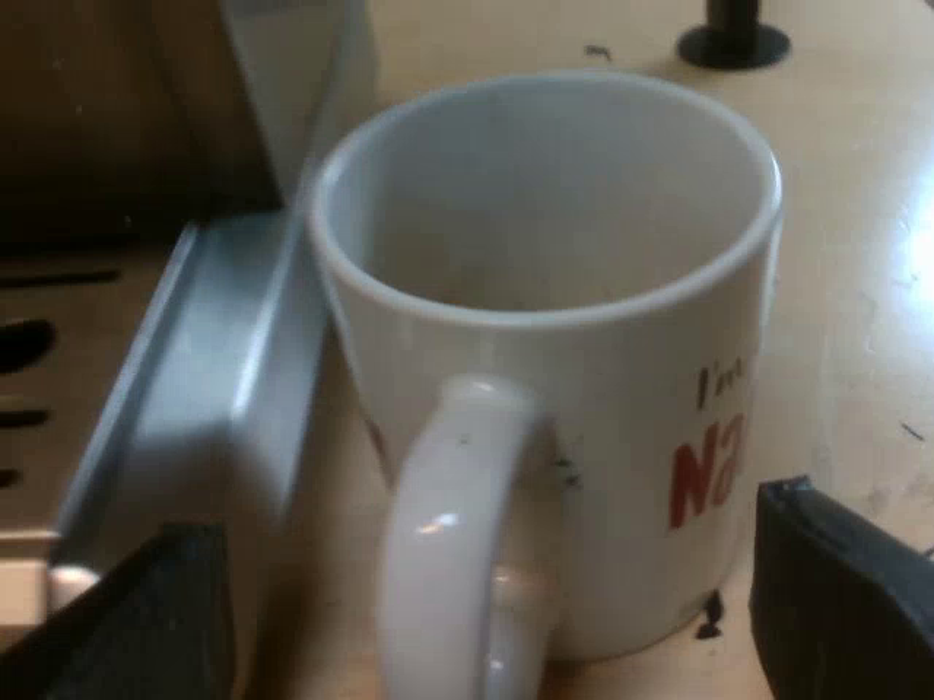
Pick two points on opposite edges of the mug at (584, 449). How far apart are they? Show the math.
Physical span ≈ 12.4 cm
Endpoints: (524, 77), (618, 654)
Span in the image = sqrt((618 - 524)^2 + (654 - 77)^2) = 585 px
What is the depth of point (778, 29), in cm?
41.9
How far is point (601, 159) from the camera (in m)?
0.193
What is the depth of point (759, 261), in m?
0.145
